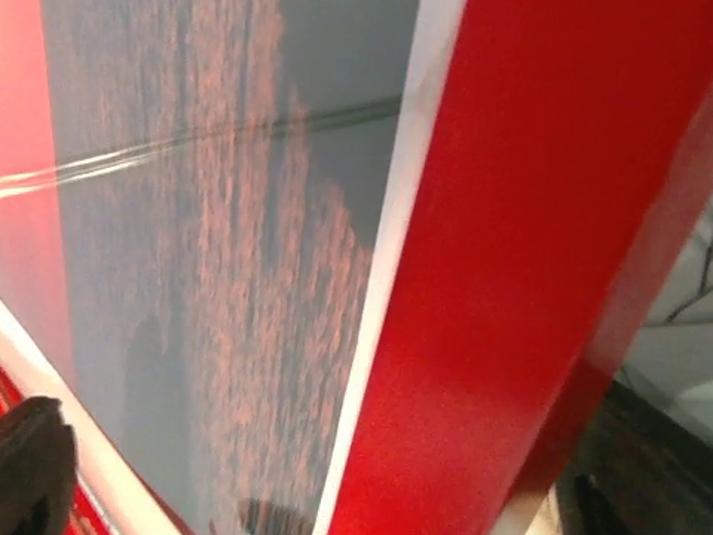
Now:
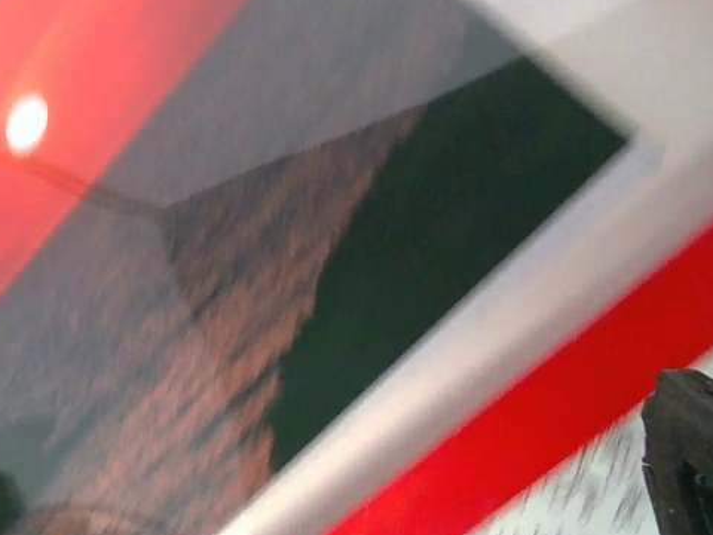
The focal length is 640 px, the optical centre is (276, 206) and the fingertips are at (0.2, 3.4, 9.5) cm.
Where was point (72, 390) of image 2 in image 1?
[146, 274]
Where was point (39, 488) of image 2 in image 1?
[183, 399]
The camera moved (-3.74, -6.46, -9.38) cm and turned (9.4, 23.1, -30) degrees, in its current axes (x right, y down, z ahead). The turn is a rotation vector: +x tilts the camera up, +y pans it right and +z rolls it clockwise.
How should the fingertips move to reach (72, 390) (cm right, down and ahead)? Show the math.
Same point in image 1: (146, 274)
Lens distortion: small
Corrected for the turn = (146, 274) rotated by (-9.4, -23.1, 30) degrees = (-213, 234)
Shift in x = -213 − 72 = -285 px
Pixels from centre = -213 − 276 = -489 px
Depth = (focal length × move right − pixels from centre × move ahead) ÷ shift = (640 × (-3.74) − (-489) × (-9.38)) ÷ (-285) = (-2393.6 − 4586.82) ÷ (-285) = -6980.42 ÷ (-285) = 24.5 cm
Right of the camera = (x − centre x) × depth ÷ focal length = (72 − 276) × 24.5 ÷ 640 = -7.8 cm
Down from the camera = (y − centre y) × depth ÷ focal length = (390 − 206) × 24.5 ÷ 640 = 7.0 cm
Offset = (right, down, depth) − fingertips = (-7.8, 7.0, 24.5) − (0.2, 3.4, 9.5) = (-8.0, 3.6, 15.0) cm
Is that point where the fingertips would close? no
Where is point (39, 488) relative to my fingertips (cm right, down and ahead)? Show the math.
Same point in image 1: (183, 399)
Lens distortion: small
Corrected for the turn = (183, 399) rotated by (-9.4, -23.1, 30) degrees = (-267, 396)
Shift in x = -267 − 39 = -306 px
Pixels from centre = -267 − 276 = -543 px
Depth = (focal length × move right − pixels from centre × move ahead) ÷ shift = (640 × (-3.74) − (-543) × (-9.38)) ÷ (-306) = (-2393.6 − 5093.34) ÷ (-306) = -7486.94 ÷ (-306) = 24.5 cm
Right of the camera = (x − centre x) × depth ÷ focal length = (39 − 276) × 24.5 ÷ 640 = -9.1 cm
Down from the camera = (y − centre y) × depth ÷ focal length = (488 − 206) × 24.5 ÷ 640 = 10.8 cm
Offset = (right, down, depth) − fingertips = (-9.1, 10.8, 24.5) − (0.2, 3.4, 9.5) = (-9.3, 7.4, 15.0) cm
Is that point where the fingertips would close? no
